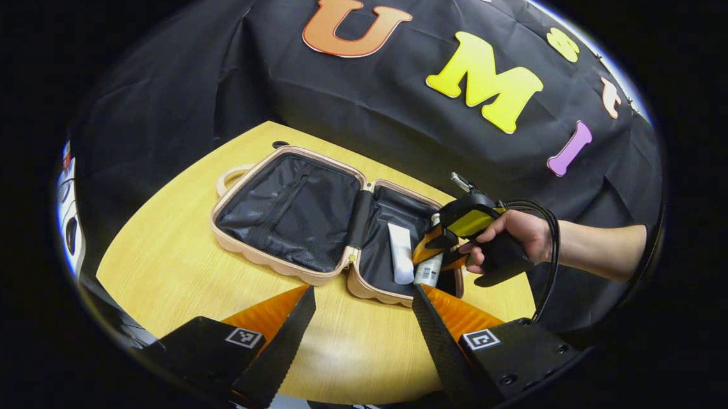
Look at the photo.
Q: In terms of depth, which comes first from the camera: the white pump bottle at (430, 269) or the beige suitcase at (236, 243)? Answer in a sentence.
A: It looks like the beige suitcase is nearer.
Q: Give me the range from the camera to pixel (451, 140). Answer in centimeters. Tell me briefly.
A: Depth: 55.0 cm.
Q: depth of pixel (288, 84) relative to the white tube at (399, 262), how much more
Answer in centimeters. Answer in a sentence.
A: Depth difference is 14.2 cm.
Q: Say how far the beige suitcase at (236, 243) is from the white pump bottle at (430, 269). Answer in centimeters. Answer in a sentence.
A: My estimate is 29.3 cm.
Q: distance from camera to pixel (296, 229) in centimeters? Tell me briefly.
A: Around 28.2 cm.
